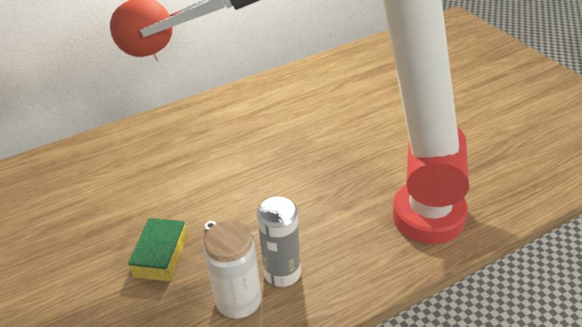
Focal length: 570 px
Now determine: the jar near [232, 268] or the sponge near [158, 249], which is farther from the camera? the sponge
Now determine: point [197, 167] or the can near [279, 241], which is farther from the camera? point [197, 167]
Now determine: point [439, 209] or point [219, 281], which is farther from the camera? point [439, 209]
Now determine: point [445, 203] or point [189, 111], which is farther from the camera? point [189, 111]
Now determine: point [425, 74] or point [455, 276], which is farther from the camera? point [455, 276]
